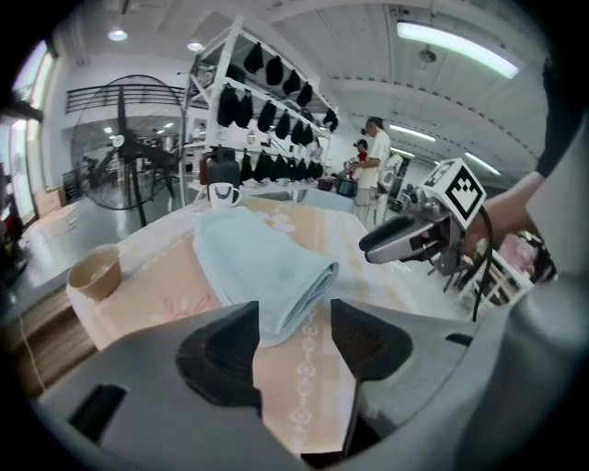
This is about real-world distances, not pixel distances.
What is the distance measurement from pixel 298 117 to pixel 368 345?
1.709 m

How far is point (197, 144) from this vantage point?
2.519ft

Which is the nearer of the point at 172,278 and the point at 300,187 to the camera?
the point at 172,278

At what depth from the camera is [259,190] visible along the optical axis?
124.7 cm

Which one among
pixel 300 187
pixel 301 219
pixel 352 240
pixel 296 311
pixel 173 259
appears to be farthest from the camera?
pixel 300 187

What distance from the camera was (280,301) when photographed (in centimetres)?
17.2

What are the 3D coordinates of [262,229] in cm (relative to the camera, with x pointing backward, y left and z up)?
(-30.9, 7.6, 0.7)

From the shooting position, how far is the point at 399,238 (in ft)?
0.520

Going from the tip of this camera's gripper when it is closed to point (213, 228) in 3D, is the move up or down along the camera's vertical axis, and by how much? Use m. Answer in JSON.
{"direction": "up", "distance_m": 0.062}

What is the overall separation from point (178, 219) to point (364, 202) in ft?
4.933

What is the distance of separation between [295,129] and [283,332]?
1.634 m

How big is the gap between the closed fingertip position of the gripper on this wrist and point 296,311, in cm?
8.0

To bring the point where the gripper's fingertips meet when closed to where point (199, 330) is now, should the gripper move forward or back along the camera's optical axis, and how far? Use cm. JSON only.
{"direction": "back", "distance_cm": 6.6}

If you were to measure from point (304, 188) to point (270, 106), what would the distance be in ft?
3.668

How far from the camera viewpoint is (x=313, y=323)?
0.173 metres

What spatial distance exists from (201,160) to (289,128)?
42.94 inches

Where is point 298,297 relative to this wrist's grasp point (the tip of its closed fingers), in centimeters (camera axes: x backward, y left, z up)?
(-6.6, 0.5, -3.4)

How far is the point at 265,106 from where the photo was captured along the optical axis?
83.9cm

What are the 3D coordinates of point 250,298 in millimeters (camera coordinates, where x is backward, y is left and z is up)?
(-173, 61, -90)

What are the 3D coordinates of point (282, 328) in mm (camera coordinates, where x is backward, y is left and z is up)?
(-148, 16, -117)

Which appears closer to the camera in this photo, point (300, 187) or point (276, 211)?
point (276, 211)

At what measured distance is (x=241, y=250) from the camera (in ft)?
0.804

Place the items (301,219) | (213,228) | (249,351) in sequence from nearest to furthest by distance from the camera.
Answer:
(249,351) < (213,228) < (301,219)

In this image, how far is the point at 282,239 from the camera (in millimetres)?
288

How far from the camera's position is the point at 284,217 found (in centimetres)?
48.6

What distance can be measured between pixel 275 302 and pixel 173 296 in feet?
0.529
